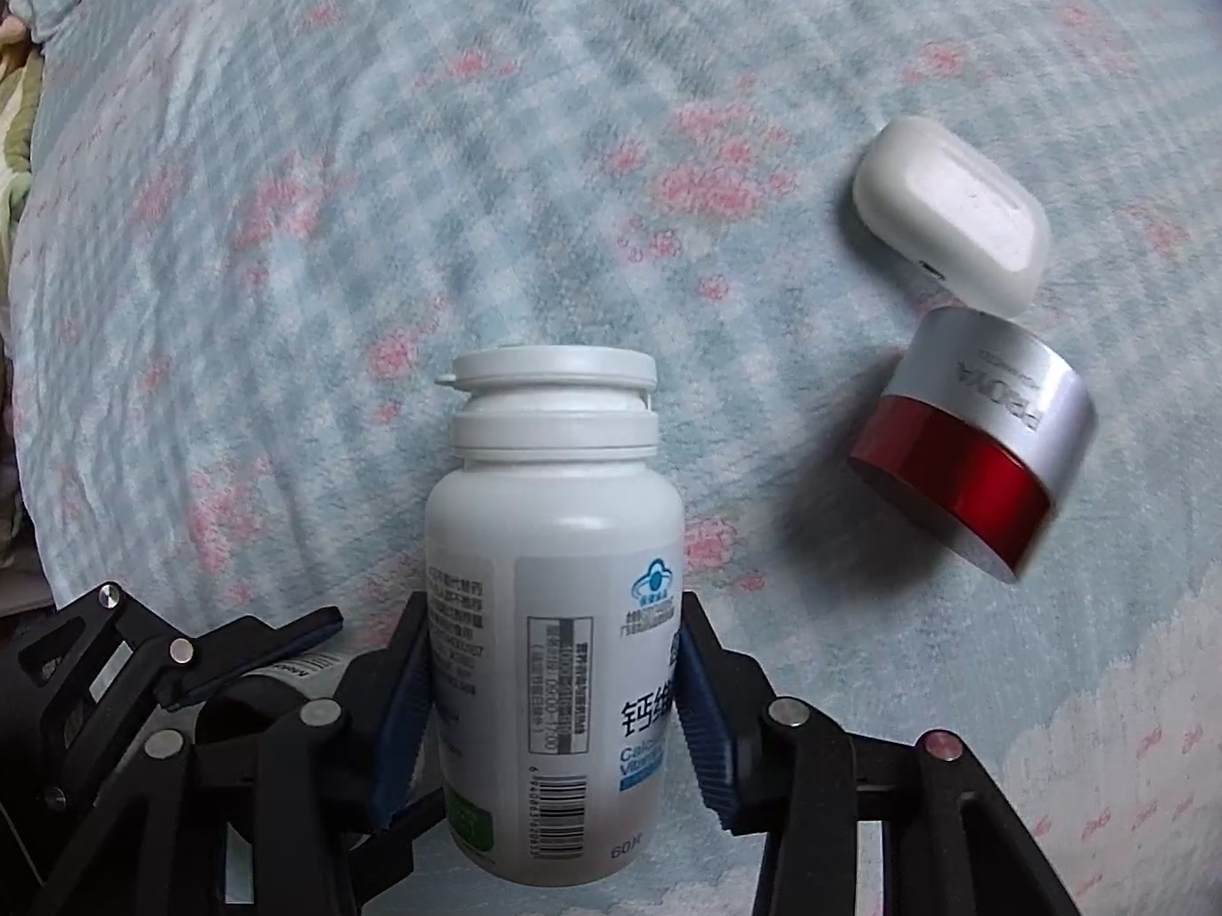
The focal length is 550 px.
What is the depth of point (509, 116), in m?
0.140
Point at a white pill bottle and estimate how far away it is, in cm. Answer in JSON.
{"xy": [555, 566], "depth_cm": 7.9}
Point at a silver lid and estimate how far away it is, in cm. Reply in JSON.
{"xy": [971, 364], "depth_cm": 8.5}
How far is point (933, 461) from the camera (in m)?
0.089
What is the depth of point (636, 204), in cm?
13.1
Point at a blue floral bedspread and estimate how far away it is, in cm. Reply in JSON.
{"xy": [362, 123], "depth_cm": 15.6}
